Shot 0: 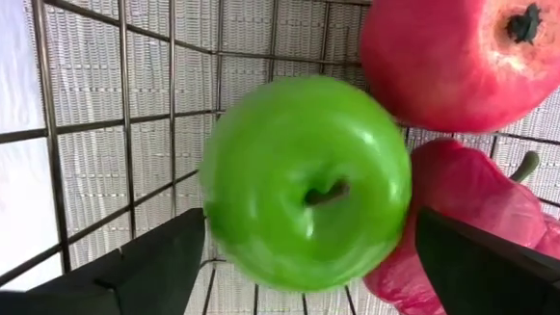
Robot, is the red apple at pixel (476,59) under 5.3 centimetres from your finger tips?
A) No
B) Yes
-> A)
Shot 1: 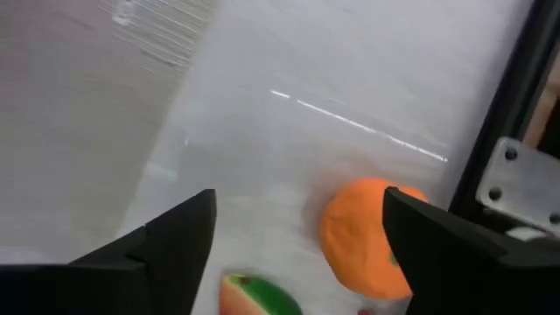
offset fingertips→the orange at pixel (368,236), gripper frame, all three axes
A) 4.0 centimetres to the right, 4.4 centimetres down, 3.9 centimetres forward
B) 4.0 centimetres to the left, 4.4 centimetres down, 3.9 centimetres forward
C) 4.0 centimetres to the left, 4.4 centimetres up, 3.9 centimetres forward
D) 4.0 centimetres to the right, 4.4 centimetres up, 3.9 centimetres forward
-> A)
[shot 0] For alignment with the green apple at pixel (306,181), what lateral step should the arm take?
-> 0.4 centimetres to the left
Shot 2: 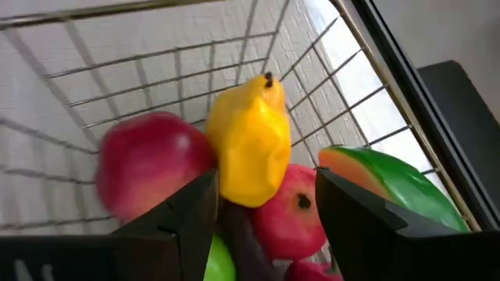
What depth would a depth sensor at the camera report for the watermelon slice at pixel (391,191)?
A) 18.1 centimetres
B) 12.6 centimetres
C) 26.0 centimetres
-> B)
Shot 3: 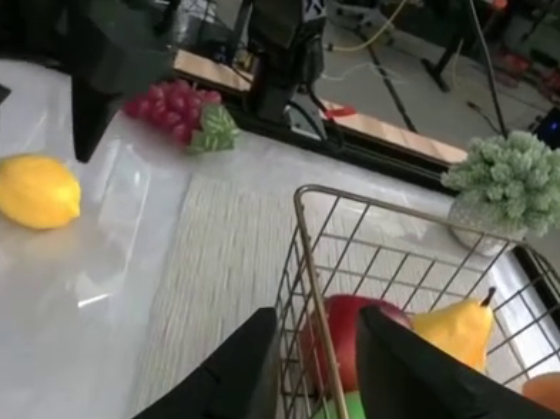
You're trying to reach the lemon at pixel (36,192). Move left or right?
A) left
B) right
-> A)
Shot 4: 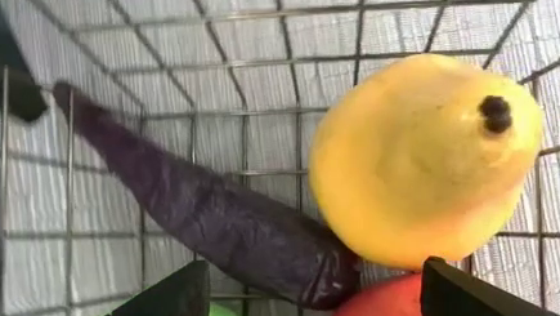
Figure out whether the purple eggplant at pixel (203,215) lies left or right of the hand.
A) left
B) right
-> A)
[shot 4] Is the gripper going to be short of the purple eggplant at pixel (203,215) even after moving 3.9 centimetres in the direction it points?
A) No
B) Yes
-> B)
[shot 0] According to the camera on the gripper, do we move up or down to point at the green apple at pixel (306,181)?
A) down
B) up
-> B)
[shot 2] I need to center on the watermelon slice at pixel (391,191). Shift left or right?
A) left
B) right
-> B)
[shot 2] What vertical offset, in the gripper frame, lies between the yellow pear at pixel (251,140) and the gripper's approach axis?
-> 0.5 centimetres up
